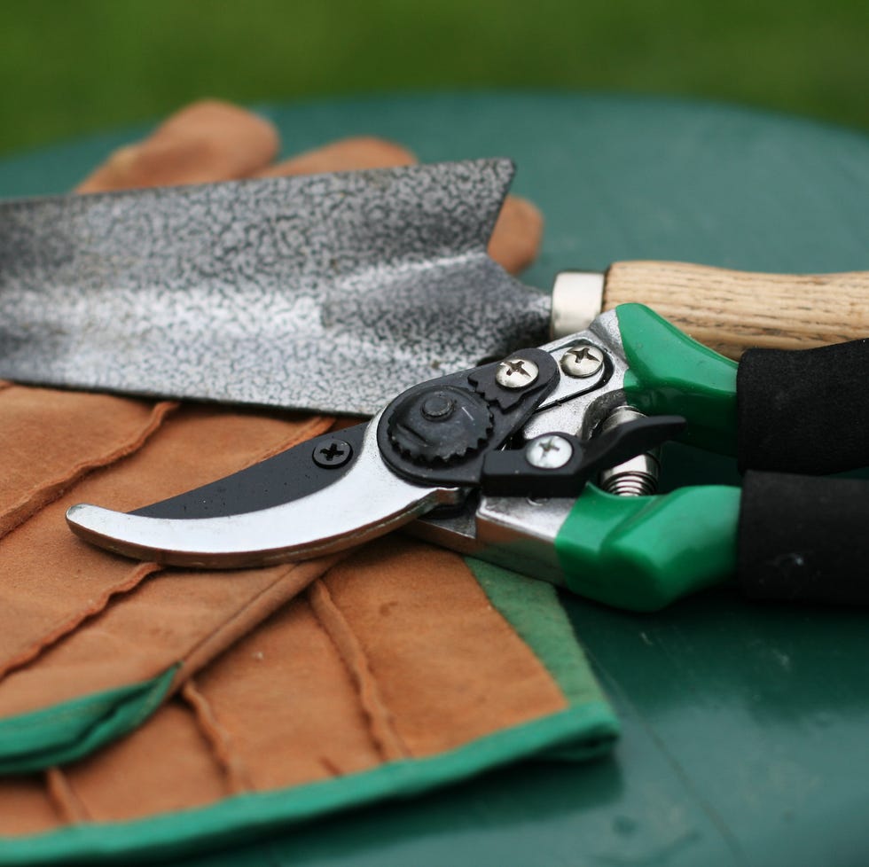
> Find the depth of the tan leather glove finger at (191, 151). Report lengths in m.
0.424 meters.
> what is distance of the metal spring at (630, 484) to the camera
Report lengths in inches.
12.1 inches.
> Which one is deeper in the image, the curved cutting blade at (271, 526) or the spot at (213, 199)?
The spot at (213, 199).
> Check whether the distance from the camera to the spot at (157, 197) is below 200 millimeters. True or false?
False.
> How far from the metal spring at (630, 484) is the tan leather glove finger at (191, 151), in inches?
6.8 inches.
